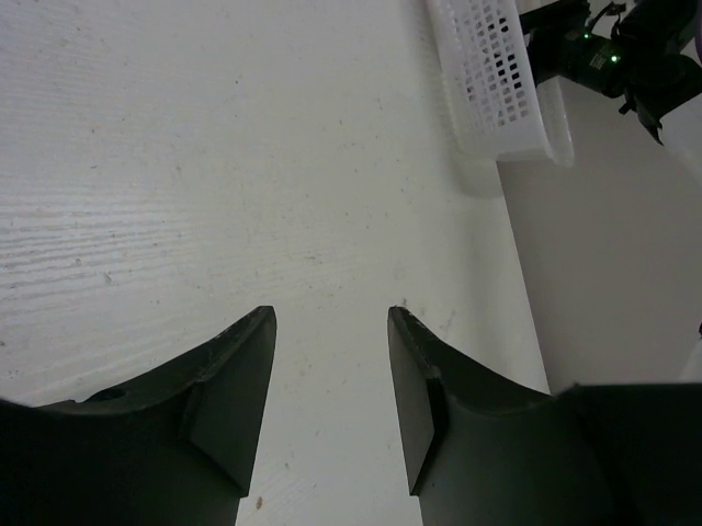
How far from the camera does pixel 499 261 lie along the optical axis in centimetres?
59.5

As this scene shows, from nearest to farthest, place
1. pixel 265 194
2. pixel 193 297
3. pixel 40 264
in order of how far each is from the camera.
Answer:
pixel 40 264
pixel 193 297
pixel 265 194

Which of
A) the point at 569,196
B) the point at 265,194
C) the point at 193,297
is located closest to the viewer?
the point at 193,297

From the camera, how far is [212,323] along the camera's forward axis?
21.7 cm

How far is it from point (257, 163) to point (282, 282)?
0.074 metres

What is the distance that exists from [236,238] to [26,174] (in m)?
0.099

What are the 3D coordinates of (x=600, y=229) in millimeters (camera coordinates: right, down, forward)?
(393, -61, 647)

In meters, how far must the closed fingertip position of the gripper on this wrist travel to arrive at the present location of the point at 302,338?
0.120

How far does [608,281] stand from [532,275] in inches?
4.30

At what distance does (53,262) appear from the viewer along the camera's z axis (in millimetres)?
165

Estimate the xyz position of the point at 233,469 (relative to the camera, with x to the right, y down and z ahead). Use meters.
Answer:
(-0.026, 0.047, 0.099)

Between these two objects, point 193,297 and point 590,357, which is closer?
point 193,297

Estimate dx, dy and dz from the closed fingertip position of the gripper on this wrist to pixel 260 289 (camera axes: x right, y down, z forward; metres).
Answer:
(-0.042, -0.005, 0.096)

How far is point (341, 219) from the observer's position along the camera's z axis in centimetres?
31.9

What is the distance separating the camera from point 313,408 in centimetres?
26.3

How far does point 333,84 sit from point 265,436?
26.5 cm

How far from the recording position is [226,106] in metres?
0.248

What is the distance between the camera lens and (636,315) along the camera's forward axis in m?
0.635

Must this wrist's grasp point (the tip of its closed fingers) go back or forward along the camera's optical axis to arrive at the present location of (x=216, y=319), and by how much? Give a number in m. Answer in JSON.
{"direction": "forward", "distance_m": 0.070}

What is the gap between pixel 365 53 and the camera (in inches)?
15.42

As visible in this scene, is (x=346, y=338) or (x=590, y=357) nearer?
(x=346, y=338)

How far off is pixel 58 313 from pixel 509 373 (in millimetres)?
518

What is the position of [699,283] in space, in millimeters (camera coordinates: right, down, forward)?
(493, 19, 586)

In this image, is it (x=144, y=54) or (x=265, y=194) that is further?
(x=265, y=194)

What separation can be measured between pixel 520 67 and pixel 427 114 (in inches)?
4.24

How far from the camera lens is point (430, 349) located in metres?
0.102

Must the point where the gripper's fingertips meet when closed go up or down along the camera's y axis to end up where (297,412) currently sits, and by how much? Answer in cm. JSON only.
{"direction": "down", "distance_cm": 6.8}
